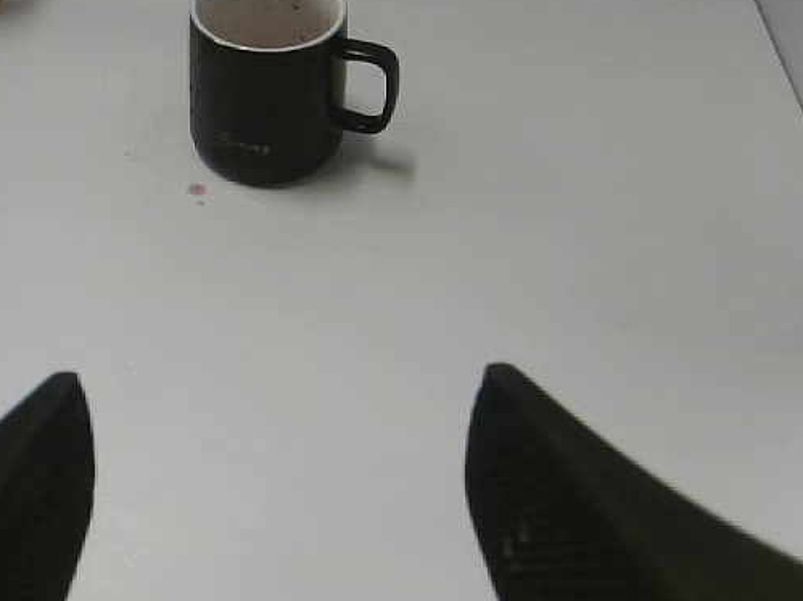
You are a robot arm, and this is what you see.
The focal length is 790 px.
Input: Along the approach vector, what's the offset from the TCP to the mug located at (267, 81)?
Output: approximately 292 mm
